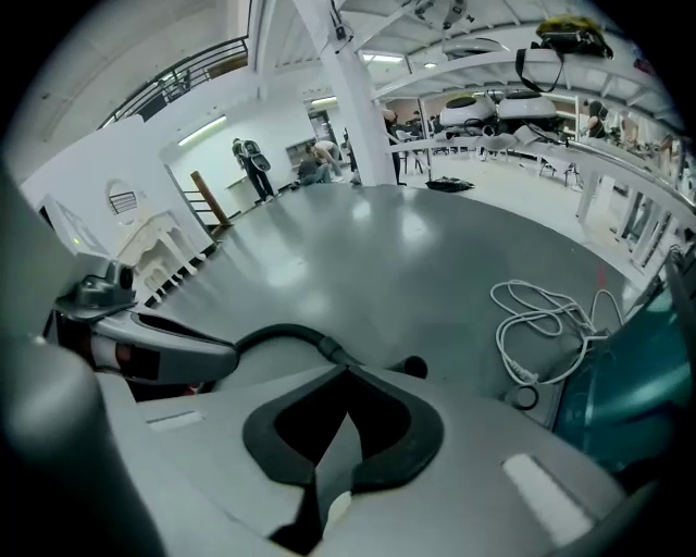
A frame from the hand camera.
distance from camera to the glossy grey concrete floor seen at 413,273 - 51.1 centimeters
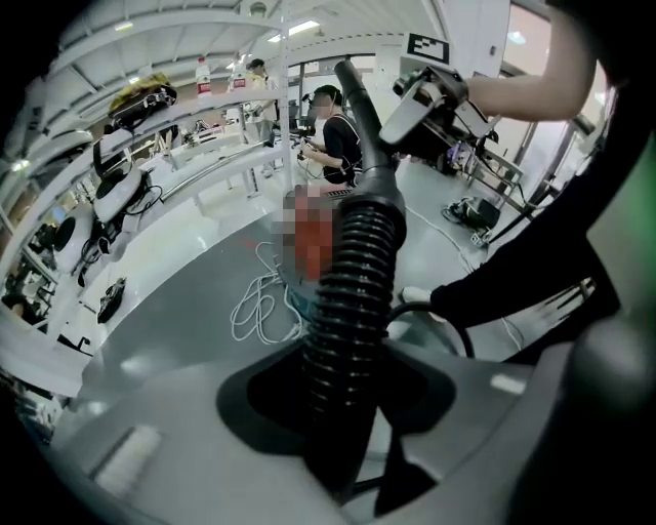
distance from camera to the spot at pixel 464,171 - 237.6 centimeters
